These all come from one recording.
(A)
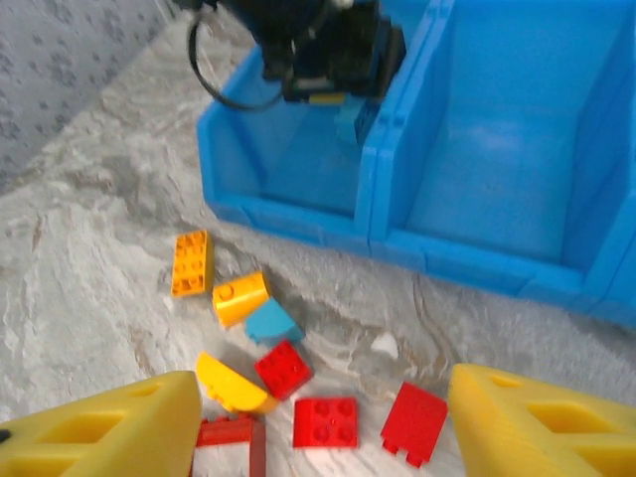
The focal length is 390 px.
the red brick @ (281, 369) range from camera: 28.7 centimeters.
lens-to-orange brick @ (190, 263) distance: 35.2 centimeters.
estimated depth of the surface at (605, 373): 26.2 centimeters.
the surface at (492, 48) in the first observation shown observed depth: 35.5 centimeters.
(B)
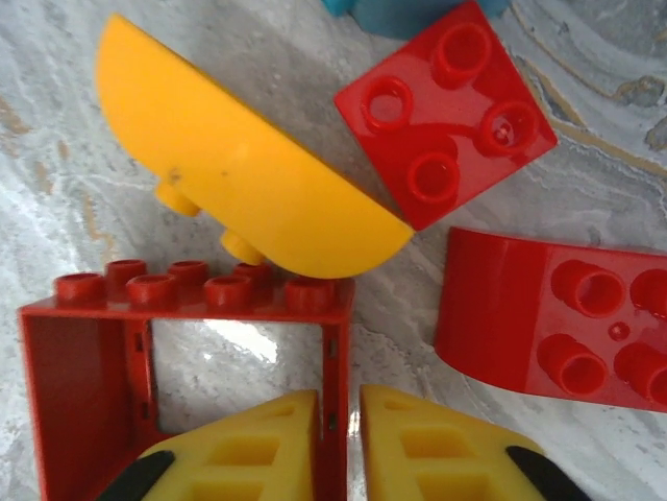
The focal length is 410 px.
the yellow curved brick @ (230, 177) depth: 7.0 centimeters.
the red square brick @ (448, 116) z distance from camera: 7.7 centimeters.
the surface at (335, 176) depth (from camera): 6.8 centimeters.
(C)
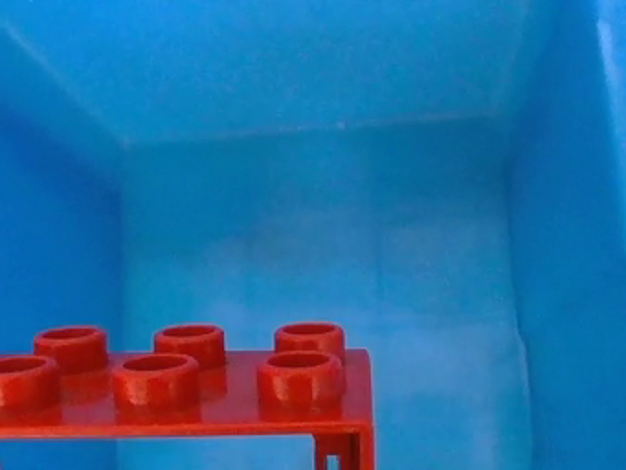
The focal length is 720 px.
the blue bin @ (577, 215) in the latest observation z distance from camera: 14.3 centimeters.
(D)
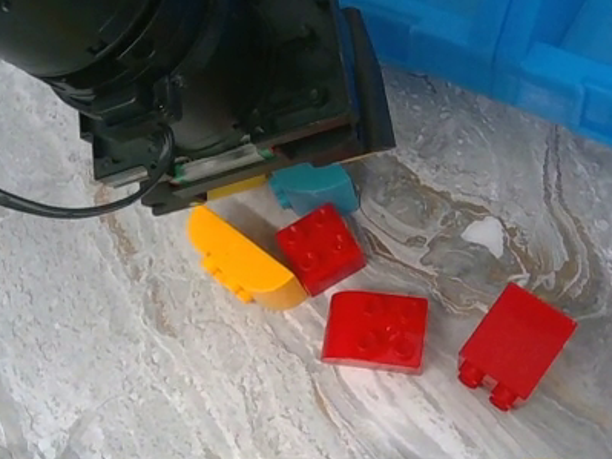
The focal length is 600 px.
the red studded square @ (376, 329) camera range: 26.2 centimeters.
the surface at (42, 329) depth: 32.0 centimeters.
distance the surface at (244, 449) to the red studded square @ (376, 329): 8.3 centimeters.
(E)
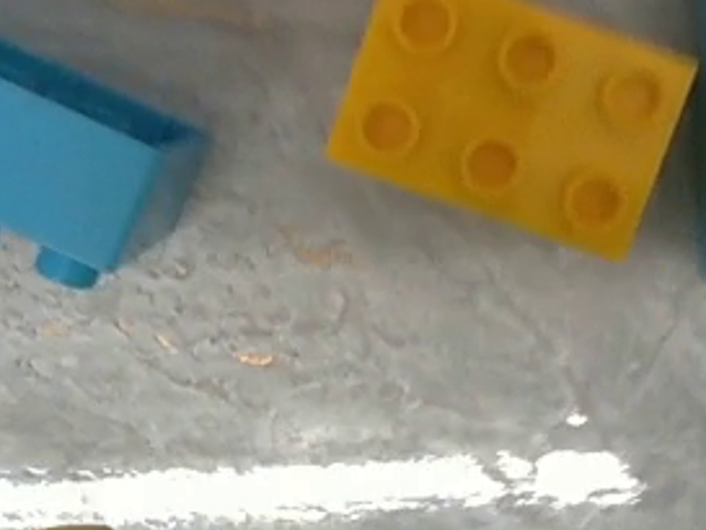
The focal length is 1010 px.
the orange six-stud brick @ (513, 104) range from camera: 14.5 centimeters.
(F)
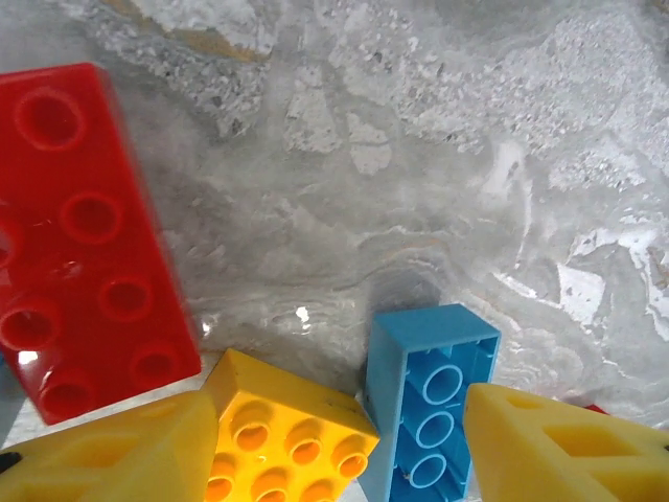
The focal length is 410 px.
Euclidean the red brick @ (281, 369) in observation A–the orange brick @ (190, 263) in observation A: 13.3 centimeters.
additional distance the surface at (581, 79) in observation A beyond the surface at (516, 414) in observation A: 28.0 centimeters.
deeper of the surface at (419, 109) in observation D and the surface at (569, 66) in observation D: The surface at (419, 109) in observation D.
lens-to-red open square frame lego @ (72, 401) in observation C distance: 8.1 centimeters.
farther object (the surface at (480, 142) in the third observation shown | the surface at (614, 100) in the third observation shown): The surface at (480, 142) in the third observation shown.
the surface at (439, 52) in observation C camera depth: 19.0 centimeters.
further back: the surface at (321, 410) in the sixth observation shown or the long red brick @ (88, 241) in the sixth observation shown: The surface at (321, 410) in the sixth observation shown.
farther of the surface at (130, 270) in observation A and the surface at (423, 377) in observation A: The surface at (130, 270) in observation A.
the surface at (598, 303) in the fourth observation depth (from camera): 26.4 centimeters.
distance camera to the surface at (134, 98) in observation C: 21.0 centimeters.
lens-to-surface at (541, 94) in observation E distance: 14.4 centimeters.
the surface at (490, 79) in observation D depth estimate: 27.7 centimeters.
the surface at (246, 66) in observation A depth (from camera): 33.3 centimeters.
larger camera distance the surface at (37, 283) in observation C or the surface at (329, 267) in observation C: The surface at (329, 267) in observation C.
